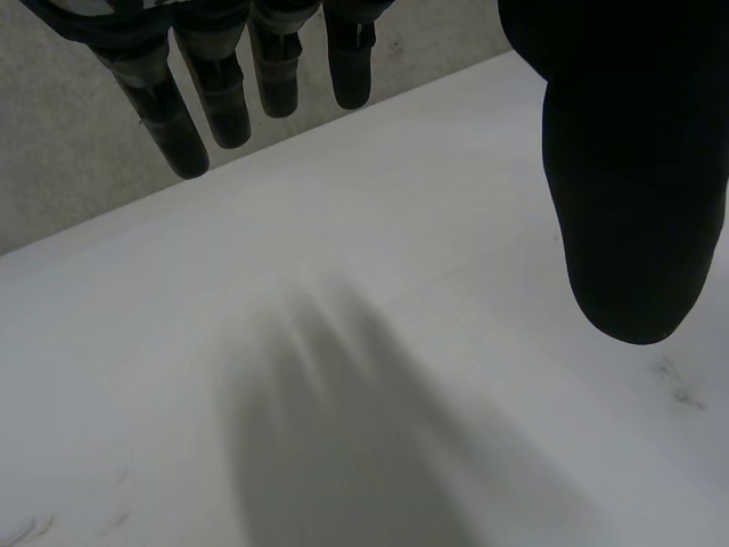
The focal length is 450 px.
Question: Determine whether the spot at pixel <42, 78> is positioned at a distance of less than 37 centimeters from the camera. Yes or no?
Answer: No.

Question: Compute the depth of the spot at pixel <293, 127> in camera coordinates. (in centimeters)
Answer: Somewhere near 73.2 centimeters.

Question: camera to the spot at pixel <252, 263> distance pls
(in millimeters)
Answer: Roughly 357 millimeters.

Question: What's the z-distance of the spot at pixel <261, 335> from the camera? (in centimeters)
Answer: I'd say 26.9 centimeters.

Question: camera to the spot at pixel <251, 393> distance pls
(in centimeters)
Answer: About 22.9 centimeters from the camera.

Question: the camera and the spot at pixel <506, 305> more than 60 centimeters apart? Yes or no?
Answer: No.

